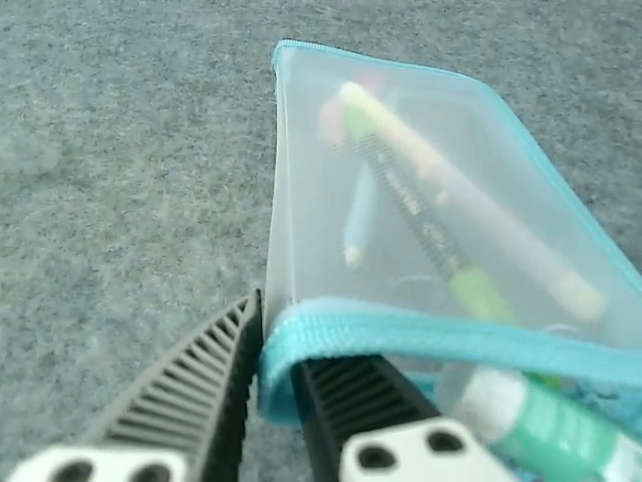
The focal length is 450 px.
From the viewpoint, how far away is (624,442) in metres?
0.106

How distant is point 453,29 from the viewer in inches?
11.82

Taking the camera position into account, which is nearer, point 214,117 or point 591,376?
point 591,376

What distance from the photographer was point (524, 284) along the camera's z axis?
199 mm

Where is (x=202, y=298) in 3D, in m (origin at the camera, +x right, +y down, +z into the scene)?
(-0.051, 0.024, 0.197)

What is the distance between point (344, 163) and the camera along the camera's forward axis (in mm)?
228

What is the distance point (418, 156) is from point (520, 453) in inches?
6.40

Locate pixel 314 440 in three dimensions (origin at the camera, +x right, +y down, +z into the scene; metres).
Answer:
(-0.001, 0.040, 0.092)

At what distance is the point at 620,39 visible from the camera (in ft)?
0.986

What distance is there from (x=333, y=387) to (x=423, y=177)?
156 mm

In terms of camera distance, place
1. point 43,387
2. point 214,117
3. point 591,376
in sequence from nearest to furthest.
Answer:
point 591,376
point 43,387
point 214,117

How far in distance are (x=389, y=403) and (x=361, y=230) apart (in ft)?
0.409

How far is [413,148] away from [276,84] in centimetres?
8.9

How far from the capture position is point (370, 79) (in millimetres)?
272

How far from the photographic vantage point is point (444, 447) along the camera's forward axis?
76mm

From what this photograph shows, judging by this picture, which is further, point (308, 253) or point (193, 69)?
point (193, 69)

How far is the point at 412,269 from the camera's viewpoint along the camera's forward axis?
19.9 centimetres

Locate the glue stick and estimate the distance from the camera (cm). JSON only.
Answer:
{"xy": [541, 422], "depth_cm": 10.6}
